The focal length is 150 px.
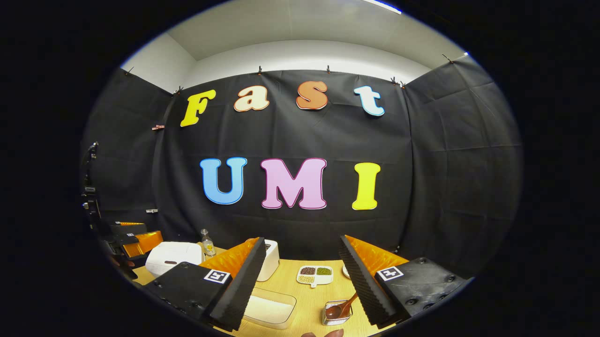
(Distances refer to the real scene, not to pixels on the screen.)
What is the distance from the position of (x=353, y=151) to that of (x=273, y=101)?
0.59 m

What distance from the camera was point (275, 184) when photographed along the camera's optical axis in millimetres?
800

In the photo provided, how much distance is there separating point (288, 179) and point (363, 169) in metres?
0.42

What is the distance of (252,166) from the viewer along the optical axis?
2.659 ft

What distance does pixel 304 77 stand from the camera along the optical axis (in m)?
0.84

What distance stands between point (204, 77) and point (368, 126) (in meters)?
1.40

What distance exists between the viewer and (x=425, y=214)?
64.1cm

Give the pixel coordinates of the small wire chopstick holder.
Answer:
[335,321]

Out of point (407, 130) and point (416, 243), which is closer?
point (416, 243)

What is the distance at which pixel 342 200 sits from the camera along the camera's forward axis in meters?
0.79

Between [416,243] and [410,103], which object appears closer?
[416,243]

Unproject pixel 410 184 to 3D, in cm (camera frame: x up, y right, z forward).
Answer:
(-9.8, 71.0, 78.8)

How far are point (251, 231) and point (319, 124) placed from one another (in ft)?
2.68

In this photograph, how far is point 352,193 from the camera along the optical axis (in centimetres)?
78.7

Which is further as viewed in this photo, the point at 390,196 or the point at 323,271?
the point at 390,196

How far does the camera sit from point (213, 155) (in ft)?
2.67

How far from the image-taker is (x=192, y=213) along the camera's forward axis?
77.5 cm

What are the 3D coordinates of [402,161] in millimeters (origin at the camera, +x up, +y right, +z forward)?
(73, 641, 796)
